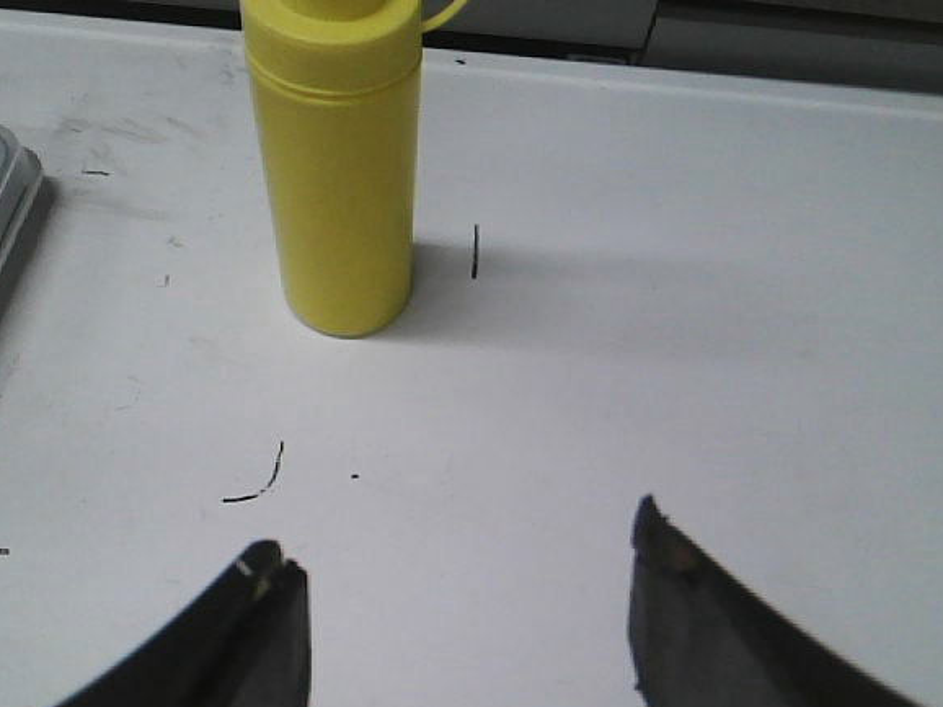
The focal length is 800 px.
Let me know the depth of the bottle. [mm] Just the number. -> 264
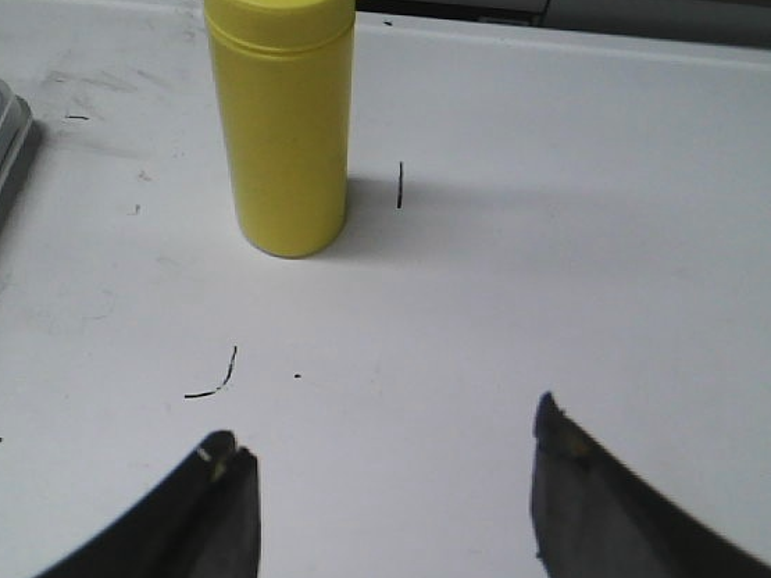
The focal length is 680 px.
Let me know the depth of the bottle. [mm] Just the number. -> 264
